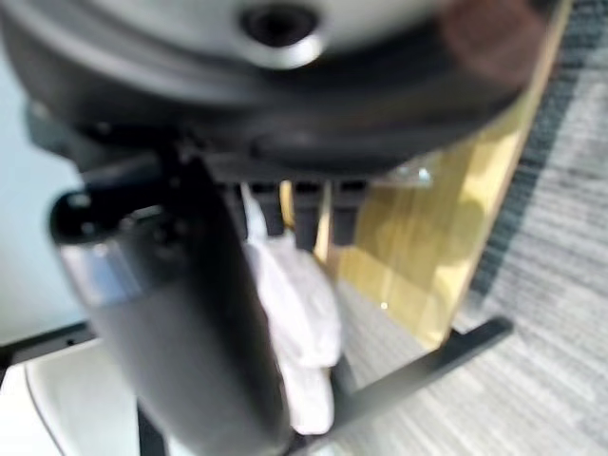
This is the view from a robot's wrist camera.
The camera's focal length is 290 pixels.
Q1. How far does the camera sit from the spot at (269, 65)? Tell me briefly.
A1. 0.043 m.

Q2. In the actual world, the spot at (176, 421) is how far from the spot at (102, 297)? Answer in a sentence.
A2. That's roughly 0.038 m.

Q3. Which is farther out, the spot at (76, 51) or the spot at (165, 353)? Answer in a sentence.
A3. The more distant is the spot at (165, 353).

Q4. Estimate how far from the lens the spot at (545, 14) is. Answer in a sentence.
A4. It's about 0.044 m away.

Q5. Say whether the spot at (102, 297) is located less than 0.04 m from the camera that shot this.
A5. No

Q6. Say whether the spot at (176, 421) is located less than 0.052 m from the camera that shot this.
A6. No

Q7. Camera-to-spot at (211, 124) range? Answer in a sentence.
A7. I'd estimate 0.050 m.

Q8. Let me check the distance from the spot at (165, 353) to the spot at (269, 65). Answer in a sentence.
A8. They're about 0.058 m apart.

